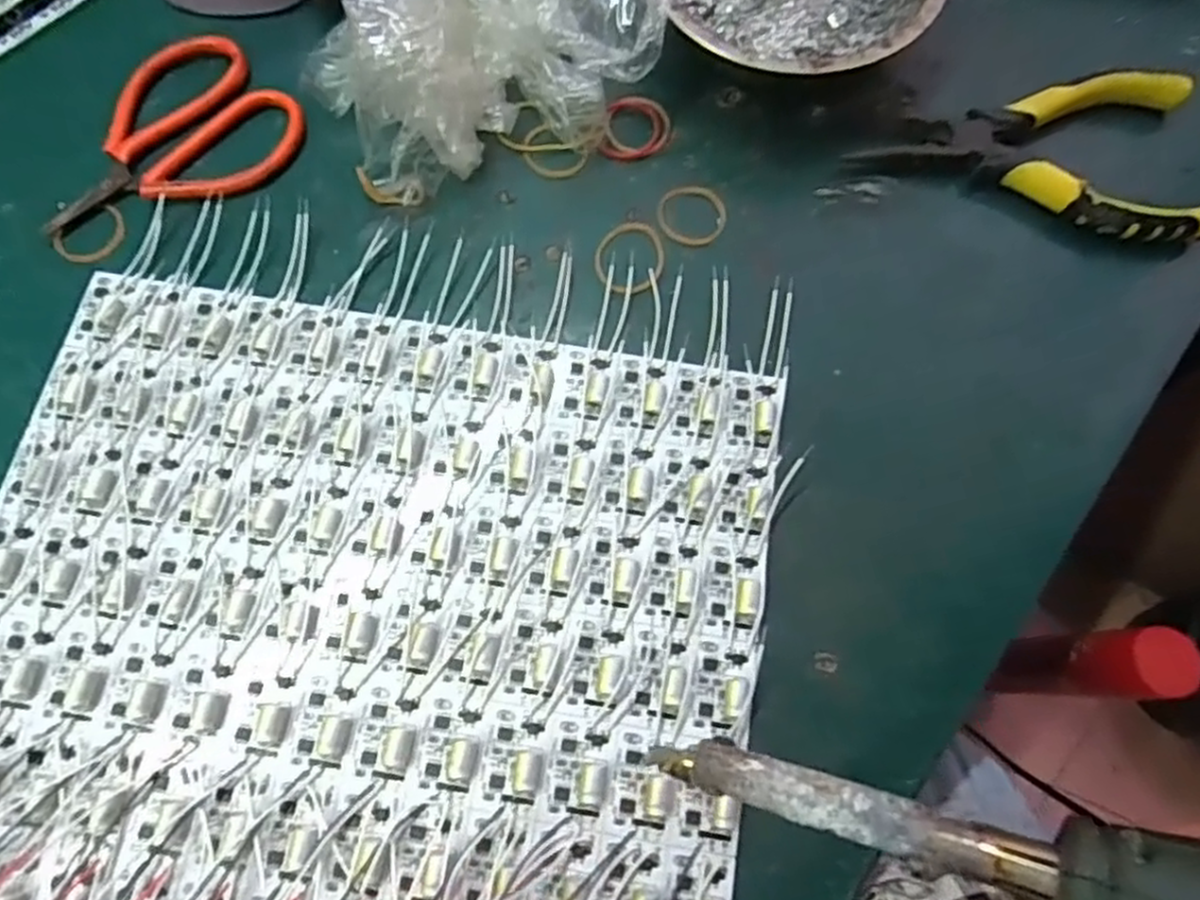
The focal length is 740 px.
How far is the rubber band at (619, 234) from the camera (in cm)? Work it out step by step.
Opposite edges: (629, 222), (629, 295)
Physical size: about 3.1 cm
Size in the image = 295 - 222 = 73 px
Distance from the camera = focal length * physical size / size in the image = 740 * 3.1 / 73 = 31.4 cm
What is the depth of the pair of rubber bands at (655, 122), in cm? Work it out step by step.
Opposite edges: (605, 129), (672, 129)
Physical size: about 3.0 cm
Size in the image = 672 - 605 = 67 px
Distance from the camera = focal length * physical size / size in the image = 740 * 3.0 / 67 = 33.1 cm
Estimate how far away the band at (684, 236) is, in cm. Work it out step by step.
Opposite edges: (656, 216), (727, 216)
Physical size: about 3.1 cm
Size in the image = 727 - 656 = 71 px
Distance from the camera = focal length * physical size / size in the image = 740 * 3.1 / 71 = 32.3 cm
